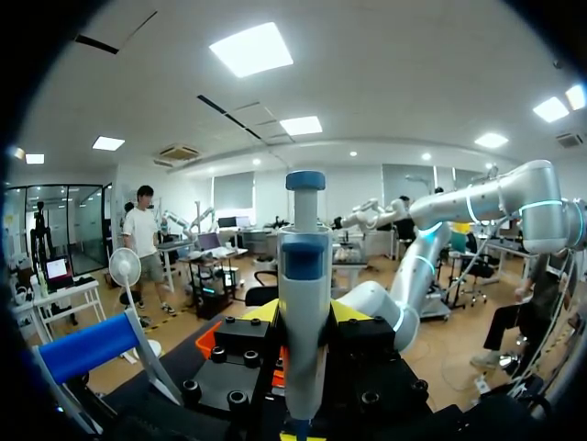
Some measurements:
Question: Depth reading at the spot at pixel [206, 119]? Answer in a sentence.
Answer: The range from the camera to the spot at pixel [206, 119] is 227 cm.

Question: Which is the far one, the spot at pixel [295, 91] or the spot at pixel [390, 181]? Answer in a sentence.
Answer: Of the two, the spot at pixel [295, 91] and the spot at pixel [390, 181], the farther is the spot at pixel [390, 181].

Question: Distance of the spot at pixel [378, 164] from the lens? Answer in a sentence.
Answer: Measured from the camera, the spot at pixel [378, 164] is 484 cm away.

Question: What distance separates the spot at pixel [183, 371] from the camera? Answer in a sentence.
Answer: Looking through the camera, the spot at pixel [183, 371] is about 38 cm away.

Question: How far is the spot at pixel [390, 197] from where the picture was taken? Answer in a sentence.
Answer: The range from the camera to the spot at pixel [390, 197] is 485 cm.

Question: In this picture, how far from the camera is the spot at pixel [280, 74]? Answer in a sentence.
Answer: From the look of it, the spot at pixel [280, 74] is 153 cm from the camera.

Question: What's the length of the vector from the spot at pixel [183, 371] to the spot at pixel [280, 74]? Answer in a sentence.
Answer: Taking depth into account, the spot at pixel [183, 371] and the spot at pixel [280, 74] are 232 cm apart.

